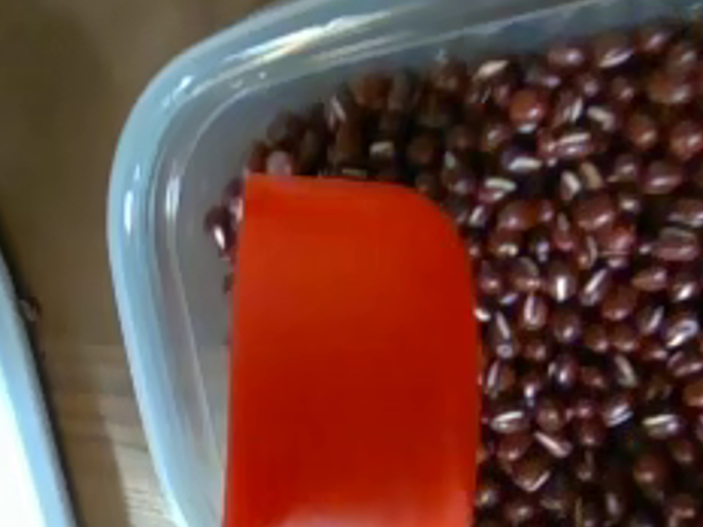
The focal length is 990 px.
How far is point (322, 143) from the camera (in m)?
0.182
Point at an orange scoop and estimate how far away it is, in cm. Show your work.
Pixel: (356, 355)
Edge pixels: (231, 404), (476, 417)
Apparent size = sqrt((476 - 231)^2 + (417 - 404)^2) = 245 px
Real size: about 2.9 cm
Depth = focal length * real size / apparent size = 990 * 2.9 / 245 = 11.7 cm
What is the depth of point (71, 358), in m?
0.342
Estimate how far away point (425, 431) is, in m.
0.111
